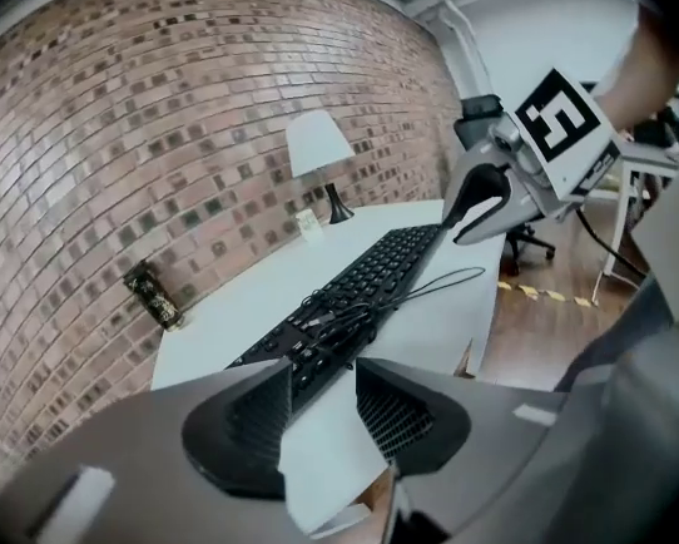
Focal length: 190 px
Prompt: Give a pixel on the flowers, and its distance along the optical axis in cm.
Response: not visible

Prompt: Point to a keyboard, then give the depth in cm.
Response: x=362, y=291, 24 cm

